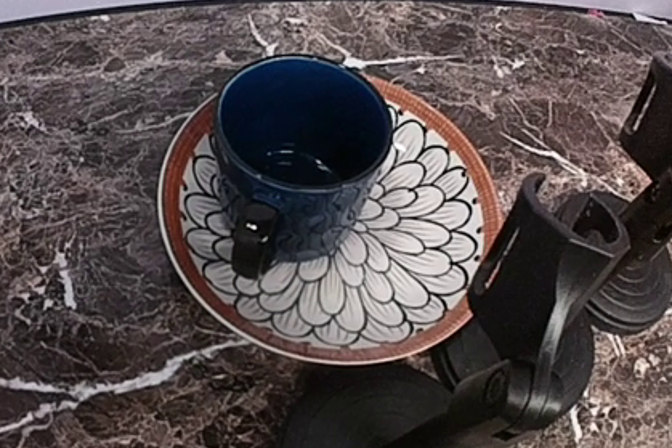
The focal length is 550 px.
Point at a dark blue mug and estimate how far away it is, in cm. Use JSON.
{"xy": [302, 140], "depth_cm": 33.5}
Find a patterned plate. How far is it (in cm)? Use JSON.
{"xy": [380, 301], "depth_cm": 31.1}
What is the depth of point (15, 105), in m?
0.381
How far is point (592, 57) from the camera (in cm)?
48.0
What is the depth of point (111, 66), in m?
0.408
